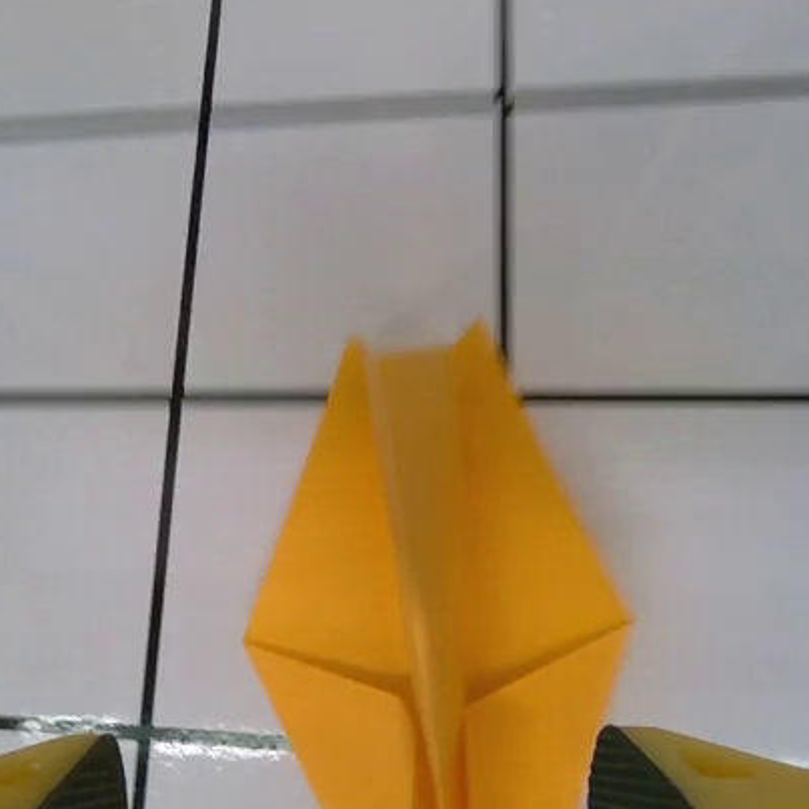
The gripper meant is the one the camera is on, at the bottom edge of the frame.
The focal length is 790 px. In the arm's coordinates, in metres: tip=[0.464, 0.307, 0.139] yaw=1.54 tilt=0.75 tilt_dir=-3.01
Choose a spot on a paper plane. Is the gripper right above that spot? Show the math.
Paper plane: at (431, 633)
Spot straight below the gripper: (419, 736)
Gap right in the image ≈ 0.004 m
Gap up in the image ≈ 0.024 m
Image right, in the arm's axes = (cos(yaw), sin(yaw)) = (cos(1.54), sin(1.54)) = (0.031, 1.000)
Image up, in the arm's axes = (-sin(yaw), cos(yaw)) = (-1.000, 0.031)
Move = gap right · image right + gap up · image up = 0.004 · (0.031, 1.000) + 0.024 · (-1.000, 0.031) = (-0.024, 0.005) m
Goal = tip + move = (0.464, 0.307) + (-0.024, 0.005) = (0.440, 0.312) m
Distance to move = √((-0.024)² + 0.005²) = 0.025 m
Lined up (within 0.02 m)? 0.025 ≥ 0.02, so no
